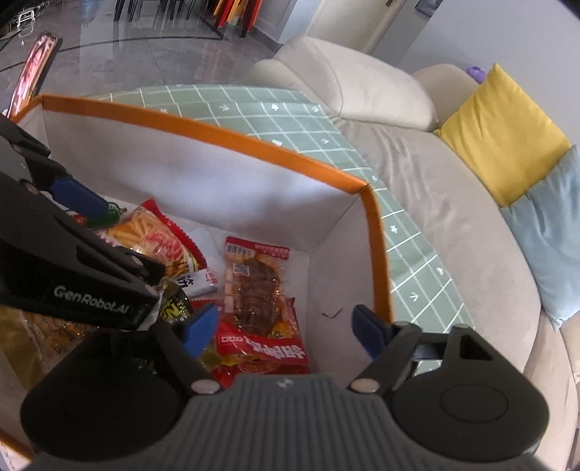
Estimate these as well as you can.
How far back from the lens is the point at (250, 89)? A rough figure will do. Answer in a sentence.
Looking through the camera, the point at (250, 89) is about 44 centimetres away.
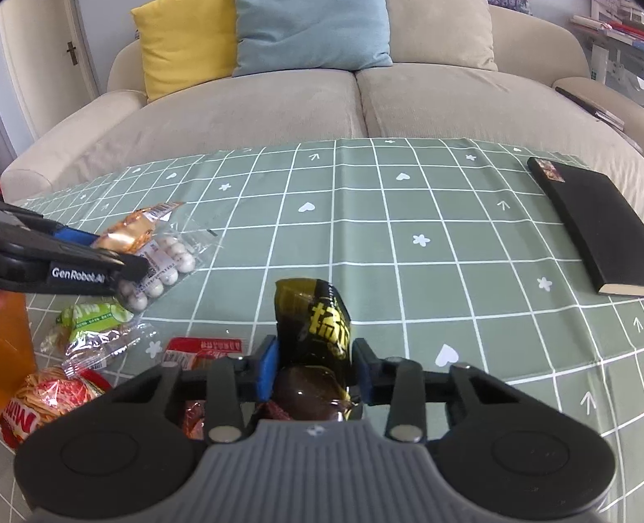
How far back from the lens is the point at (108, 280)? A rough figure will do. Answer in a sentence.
Looking through the camera, the point at (108, 280) is about 15 centimetres away.
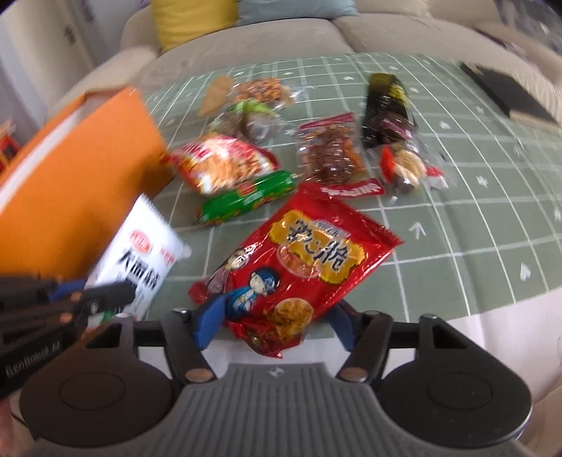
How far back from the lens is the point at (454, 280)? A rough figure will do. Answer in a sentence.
Looking through the camera, the point at (454, 280) is about 15 centimetres away.
